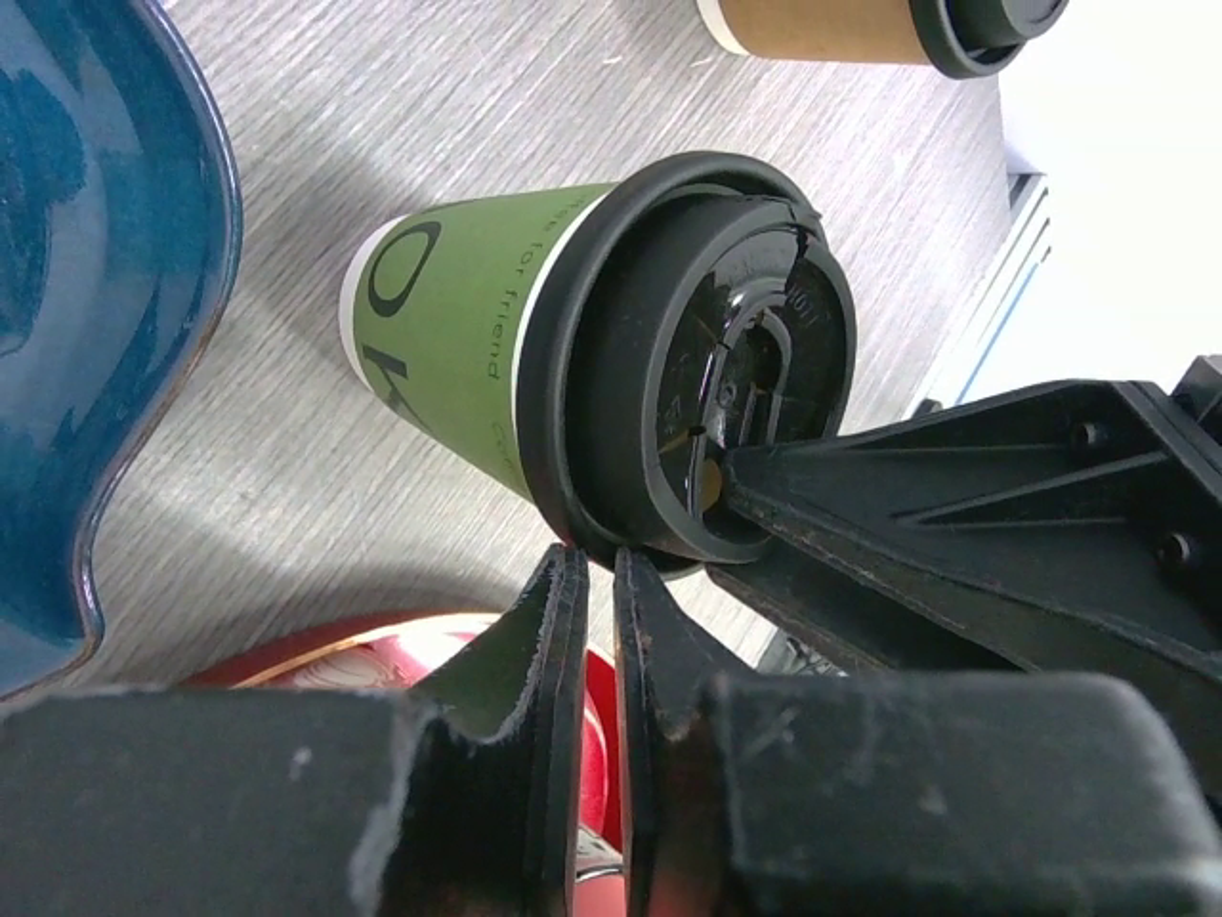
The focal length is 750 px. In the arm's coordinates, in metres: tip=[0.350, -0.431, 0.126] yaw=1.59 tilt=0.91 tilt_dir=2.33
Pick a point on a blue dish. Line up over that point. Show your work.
Blue dish: at (121, 201)
Going straight down, the gripper lands at: (345, 441)
Offset right in the picture ~ -0.053 m
Offset up in the picture ~ 0.066 m
Picture right, in the arm's axes = (cos(yaw), sin(yaw)) = (cos(1.59), sin(1.59)) = (-0.019, 1.000)
Picture up, in the arm's axes = (-sin(yaw), cos(yaw)) = (-1.000, -0.019)
Move = offset right * picture right + offset up * picture up = -0.053 * (-0.019, 1.000) + 0.066 * (-1.000, -0.019) = (-0.065, -0.054) m
Target = tip + move = (0.350, -0.431) + (-0.065, -0.054) = (0.285, -0.485) m
Length of the move = sqrt((-0.065)**2 + (-0.054)**2) = 0.085 m
Already lined up (within 0.02 m)? 0.085 >= 0.02, so no
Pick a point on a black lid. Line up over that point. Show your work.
Black lid: at (969, 37)
Going straight down, the gripper lands at: (345, 441)
Offset right in the picture ~ 0.158 m
Offset up in the picture ~ 0.116 m
Picture right, in the arm's axes = (cos(yaw), sin(yaw)) = (cos(1.59), sin(1.59)) = (-0.019, 1.000)
Picture up, in the arm's axes = (-sin(yaw), cos(yaw)) = (-1.000, -0.019)
Move = offset right * picture right + offset up * picture up = 0.158 * (-0.019, 1.000) + 0.116 * (-1.000, -0.019) = (-0.119, 0.156) m
Target = tip + move = (0.350, -0.431) + (-0.119, 0.156) = (0.231, -0.275) m
Length of the move = sqrt((-0.119)**2 + 0.156**2) = 0.196 m
Already lined up (within 0.02 m)? 0.196 >= 0.02, so no
